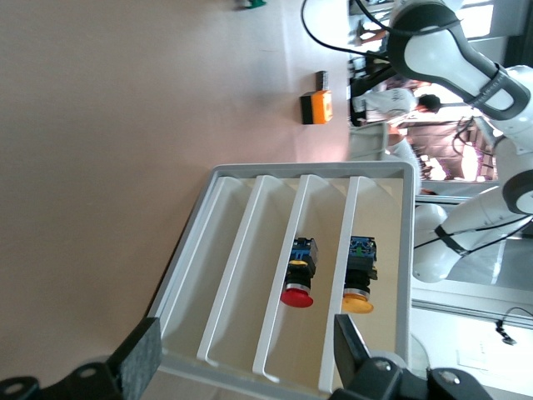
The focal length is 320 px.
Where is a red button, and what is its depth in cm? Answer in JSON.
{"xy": [295, 297], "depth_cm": 36.0}
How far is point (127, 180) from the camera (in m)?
0.355
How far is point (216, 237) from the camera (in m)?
0.467
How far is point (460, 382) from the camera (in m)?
0.095
